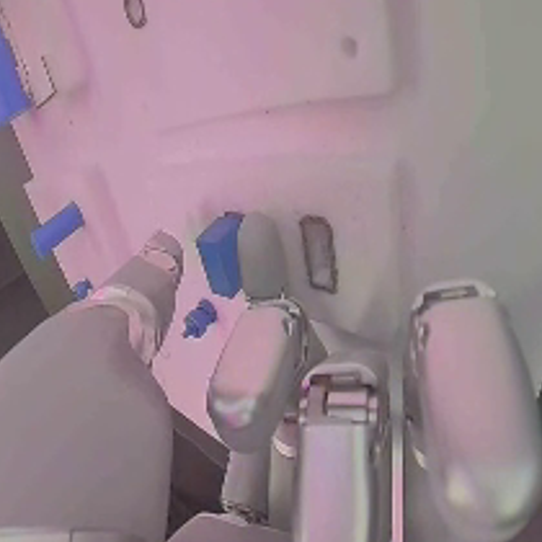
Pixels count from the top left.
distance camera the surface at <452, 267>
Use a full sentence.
The distance from the camera to the surface at <452, 267> is 9.9 cm.
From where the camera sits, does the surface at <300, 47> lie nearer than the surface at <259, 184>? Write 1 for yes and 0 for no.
1
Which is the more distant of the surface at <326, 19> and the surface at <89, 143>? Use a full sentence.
Depth comparison of the surface at <326, 19> and the surface at <89, 143>: the farther is the surface at <89, 143>.
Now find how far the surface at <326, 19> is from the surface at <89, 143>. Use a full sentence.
Taking depth into account, the surface at <89, 143> and the surface at <326, 19> are 16.4 cm apart.
